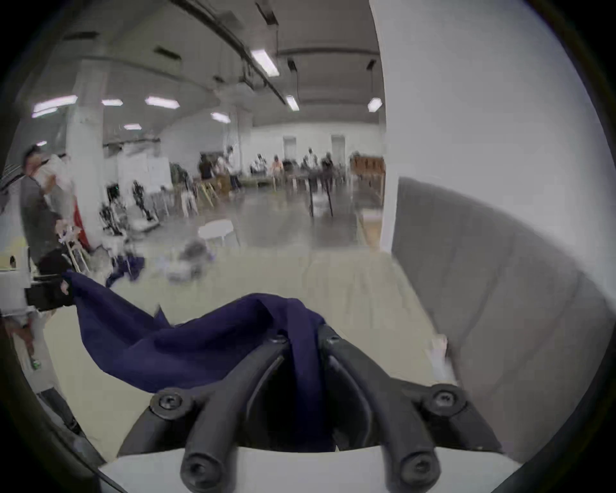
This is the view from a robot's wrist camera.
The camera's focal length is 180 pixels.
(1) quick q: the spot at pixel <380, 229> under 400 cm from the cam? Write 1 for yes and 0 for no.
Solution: 1
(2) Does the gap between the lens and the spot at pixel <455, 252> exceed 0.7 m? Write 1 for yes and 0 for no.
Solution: 0
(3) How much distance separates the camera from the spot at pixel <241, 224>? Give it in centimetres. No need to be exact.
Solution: 307 cm
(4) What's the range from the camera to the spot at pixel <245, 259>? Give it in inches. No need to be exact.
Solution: 35 in
